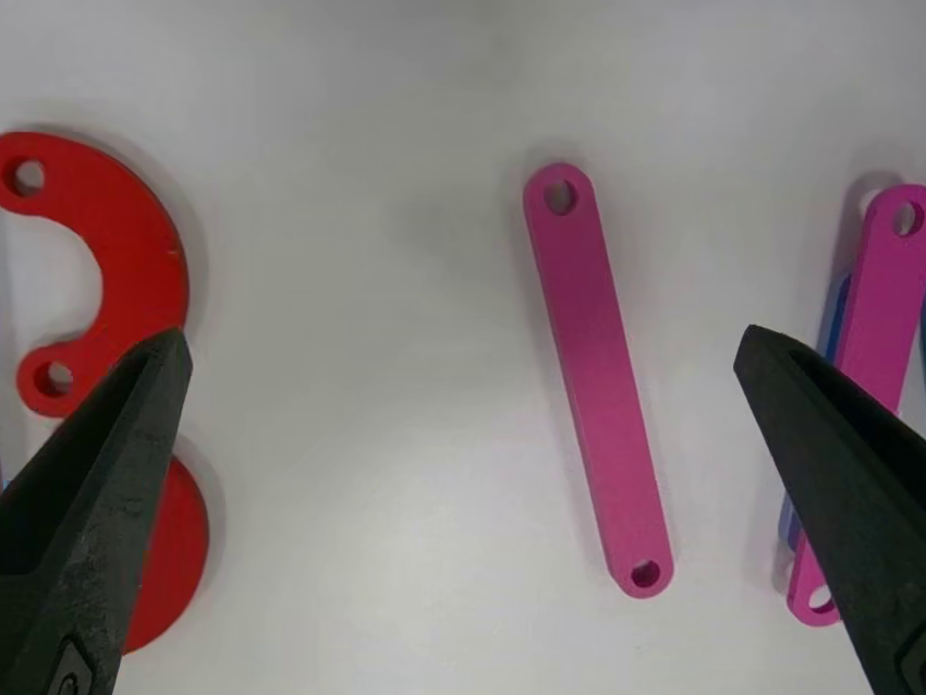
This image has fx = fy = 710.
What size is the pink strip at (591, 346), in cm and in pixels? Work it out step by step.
Physical span ~ 12.8 cm
Opposite edges: (551, 166), (648, 596)
Span in the image = sqrt((648 - 551)**2 + (596 - 166)**2) = 441 px
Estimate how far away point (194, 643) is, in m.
0.208
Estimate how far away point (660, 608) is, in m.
0.219
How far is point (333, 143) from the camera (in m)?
0.180
